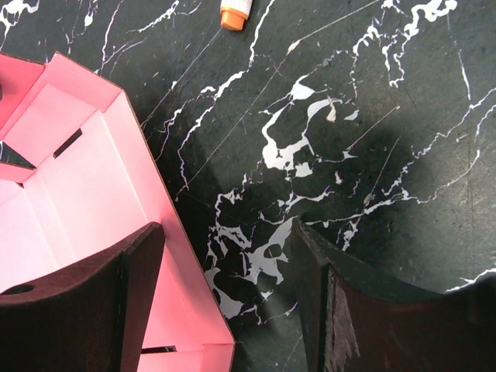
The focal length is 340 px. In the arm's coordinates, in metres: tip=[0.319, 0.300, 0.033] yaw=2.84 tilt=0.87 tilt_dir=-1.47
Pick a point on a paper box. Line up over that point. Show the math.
Paper box: pixel (42, 215)
Where the gripper would land: (241, 222)
Error right in the image: about -0.128 m
Error up in the image: about -0.002 m
Image right, in the arm's axes = (cos(yaw), sin(yaw)) = (cos(2.84), sin(2.84)) = (-0.955, 0.297)
Image up, in the arm's axes = (-sin(yaw), cos(yaw)) = (-0.297, -0.955)
Move = error right * image right + error up * image up = -0.128 * (-0.955, 0.297) + (-0.002) * (-0.297, -0.955) = (0.123, -0.036) m
Target = tip + move = (0.319, 0.300) + (0.123, -0.036) = (0.442, 0.264) m
Length of the move = sqrt(0.123^2 + (-0.036)^2) = 0.128 m
Lined up before moving (within 0.02 m)? 0.128 >= 0.02, so no
